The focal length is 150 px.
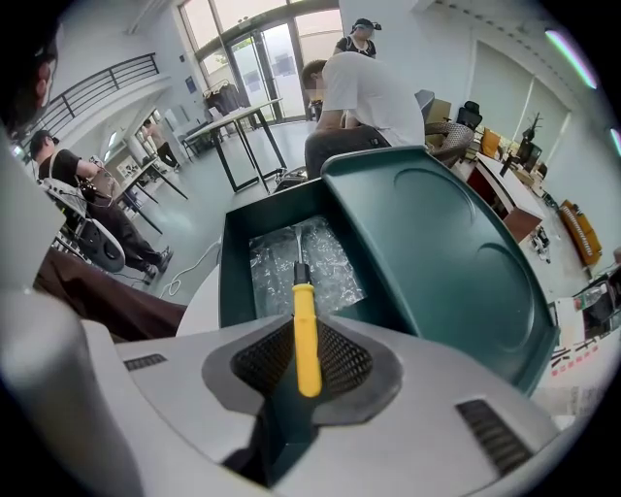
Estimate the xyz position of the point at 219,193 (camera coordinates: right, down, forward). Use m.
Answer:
(-1.125, -0.661, 1.673)

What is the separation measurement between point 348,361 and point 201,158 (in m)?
4.52

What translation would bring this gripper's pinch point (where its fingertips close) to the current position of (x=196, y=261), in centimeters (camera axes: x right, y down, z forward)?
(-100.2, 9.8, 104.5)

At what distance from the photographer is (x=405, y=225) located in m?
0.10

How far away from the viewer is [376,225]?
10.6 centimetres

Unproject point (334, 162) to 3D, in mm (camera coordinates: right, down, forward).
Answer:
(28, -85, 138)

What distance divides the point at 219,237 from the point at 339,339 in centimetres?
144.5

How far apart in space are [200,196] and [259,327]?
2378mm

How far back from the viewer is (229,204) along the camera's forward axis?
4.910 ft

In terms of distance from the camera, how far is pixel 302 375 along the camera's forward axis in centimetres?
8.0

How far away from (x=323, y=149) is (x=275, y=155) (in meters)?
1.68

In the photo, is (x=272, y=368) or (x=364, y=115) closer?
(x=272, y=368)

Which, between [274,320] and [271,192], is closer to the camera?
[274,320]

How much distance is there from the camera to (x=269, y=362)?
7.3cm

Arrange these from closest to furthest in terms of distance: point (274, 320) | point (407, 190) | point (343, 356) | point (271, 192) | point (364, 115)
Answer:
point (343, 356)
point (274, 320)
point (407, 190)
point (364, 115)
point (271, 192)

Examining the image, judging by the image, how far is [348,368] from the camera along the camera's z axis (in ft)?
0.22

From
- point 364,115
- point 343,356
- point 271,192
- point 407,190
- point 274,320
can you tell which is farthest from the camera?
point 271,192

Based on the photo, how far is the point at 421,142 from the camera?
50.6 centimetres

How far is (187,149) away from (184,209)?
3.28 metres

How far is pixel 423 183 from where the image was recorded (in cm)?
12.1

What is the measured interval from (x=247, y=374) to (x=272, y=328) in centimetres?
3.0

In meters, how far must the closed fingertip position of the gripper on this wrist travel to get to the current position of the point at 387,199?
0.12

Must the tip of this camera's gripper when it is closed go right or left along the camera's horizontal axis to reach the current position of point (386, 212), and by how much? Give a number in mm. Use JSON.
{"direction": "right", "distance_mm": 73}

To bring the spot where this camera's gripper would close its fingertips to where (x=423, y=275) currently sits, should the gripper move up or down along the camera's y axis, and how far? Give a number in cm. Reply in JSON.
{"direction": "up", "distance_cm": 3.3}

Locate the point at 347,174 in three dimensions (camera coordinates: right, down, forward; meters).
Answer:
(0.041, -0.072, 0.139)

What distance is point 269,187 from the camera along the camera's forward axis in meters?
1.53
